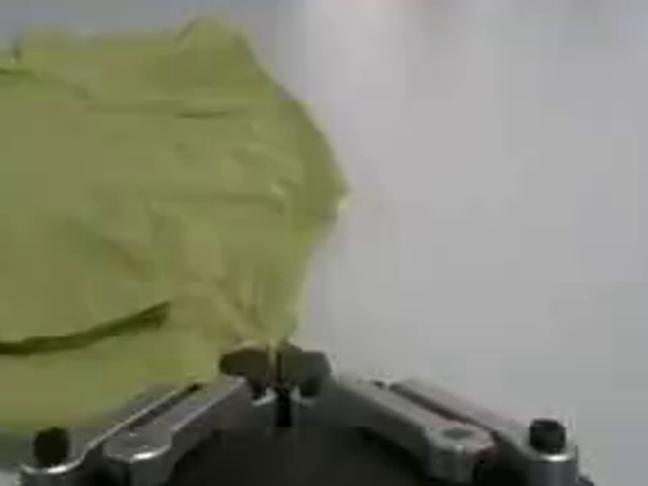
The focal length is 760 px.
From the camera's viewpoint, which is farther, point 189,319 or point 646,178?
point 646,178

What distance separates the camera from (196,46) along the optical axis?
479 millimetres

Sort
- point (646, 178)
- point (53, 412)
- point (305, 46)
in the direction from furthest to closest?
point (305, 46), point (646, 178), point (53, 412)

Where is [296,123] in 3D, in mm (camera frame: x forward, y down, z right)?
(410, -65, -16)

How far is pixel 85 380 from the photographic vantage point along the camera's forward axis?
0.25 meters

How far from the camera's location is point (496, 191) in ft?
1.22

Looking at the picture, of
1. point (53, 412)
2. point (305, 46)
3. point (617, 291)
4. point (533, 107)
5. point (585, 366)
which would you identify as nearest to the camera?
point (53, 412)

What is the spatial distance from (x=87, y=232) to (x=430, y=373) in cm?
15.5

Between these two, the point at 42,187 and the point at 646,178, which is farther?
the point at 646,178

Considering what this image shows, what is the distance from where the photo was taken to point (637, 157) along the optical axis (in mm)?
403

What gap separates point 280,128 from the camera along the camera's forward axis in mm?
404

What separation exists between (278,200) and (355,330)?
0.09 meters

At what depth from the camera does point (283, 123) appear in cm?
40.9

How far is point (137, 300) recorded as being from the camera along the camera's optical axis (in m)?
0.28

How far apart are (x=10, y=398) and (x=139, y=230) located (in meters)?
0.10

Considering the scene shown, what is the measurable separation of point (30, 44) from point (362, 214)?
27.3 centimetres

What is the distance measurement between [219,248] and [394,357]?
0.09 meters

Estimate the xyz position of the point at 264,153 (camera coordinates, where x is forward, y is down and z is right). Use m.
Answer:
(0.380, -0.046, -0.031)

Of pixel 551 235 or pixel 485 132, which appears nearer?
pixel 551 235

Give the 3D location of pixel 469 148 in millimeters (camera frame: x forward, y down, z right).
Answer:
(403, -50, 75)

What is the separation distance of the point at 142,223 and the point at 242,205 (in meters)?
0.05

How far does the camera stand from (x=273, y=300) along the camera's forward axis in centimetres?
29.2

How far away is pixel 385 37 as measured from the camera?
0.53 meters
